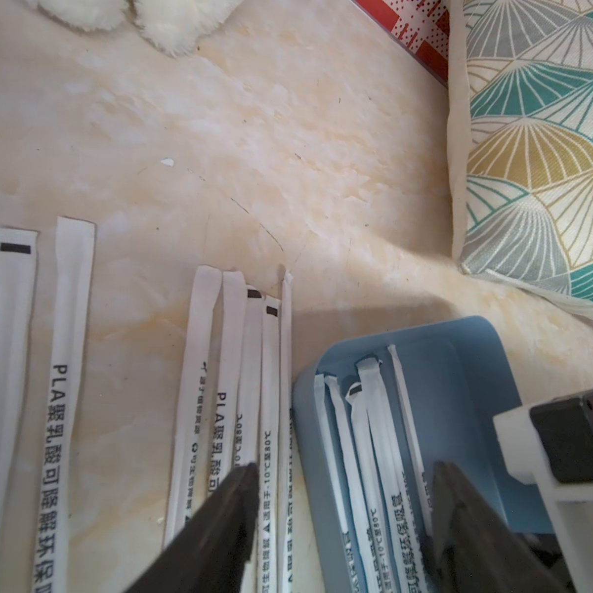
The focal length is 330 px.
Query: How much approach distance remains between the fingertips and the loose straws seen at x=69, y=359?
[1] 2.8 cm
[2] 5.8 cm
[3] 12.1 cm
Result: 2
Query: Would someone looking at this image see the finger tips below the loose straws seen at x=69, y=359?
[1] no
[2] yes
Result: 2
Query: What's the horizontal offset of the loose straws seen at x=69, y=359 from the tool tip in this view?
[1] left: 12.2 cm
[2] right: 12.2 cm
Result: 1
